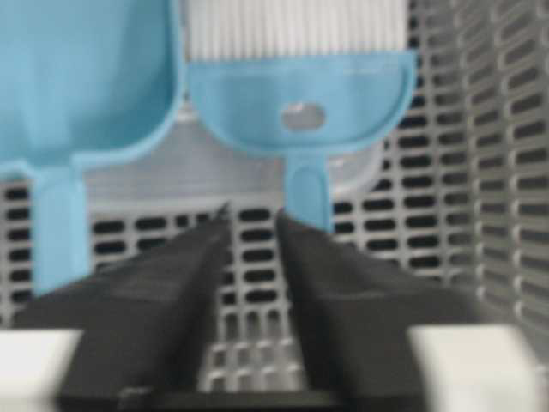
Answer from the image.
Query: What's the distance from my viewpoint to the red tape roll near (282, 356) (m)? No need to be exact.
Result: not visible
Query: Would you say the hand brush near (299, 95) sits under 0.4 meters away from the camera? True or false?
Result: true
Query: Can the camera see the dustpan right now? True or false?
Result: true
